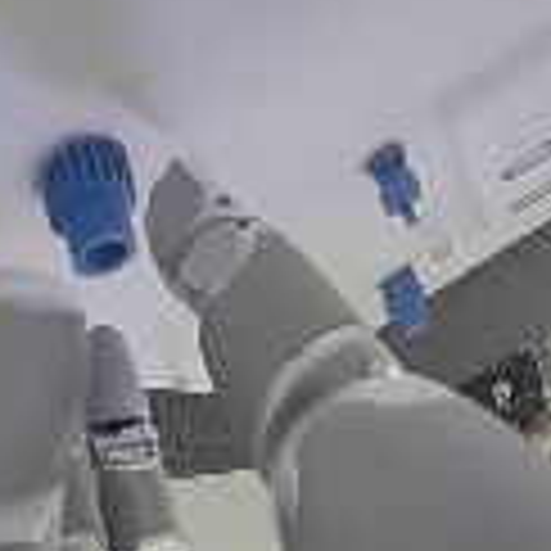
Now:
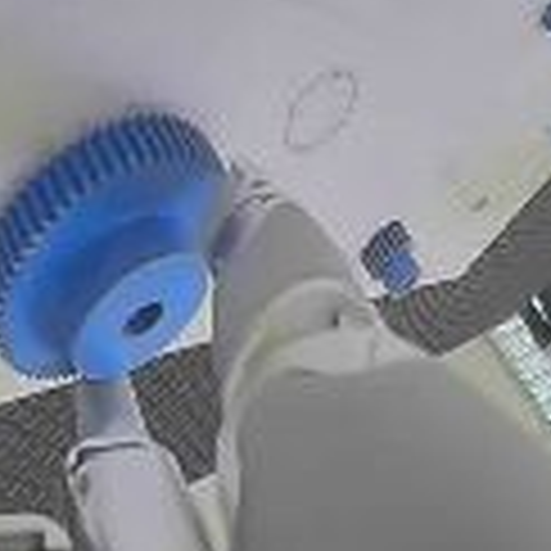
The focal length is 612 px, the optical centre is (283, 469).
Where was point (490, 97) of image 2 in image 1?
[294, 225]
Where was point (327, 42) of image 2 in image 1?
[81, 100]
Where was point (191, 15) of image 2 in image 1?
out of view
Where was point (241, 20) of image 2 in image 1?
out of view
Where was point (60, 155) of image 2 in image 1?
out of view
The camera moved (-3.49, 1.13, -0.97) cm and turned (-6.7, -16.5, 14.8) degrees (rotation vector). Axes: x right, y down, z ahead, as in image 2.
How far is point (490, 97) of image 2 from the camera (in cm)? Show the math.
Match in image 1: (294, 225)
Lens distortion: too large to triangulate
Estimated depth ≈ 19.8 cm
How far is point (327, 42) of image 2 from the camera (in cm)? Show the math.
Match in image 1: (81, 100)
Lens distortion: too large to triangulate
Estimated depth ≈ 12.6 cm
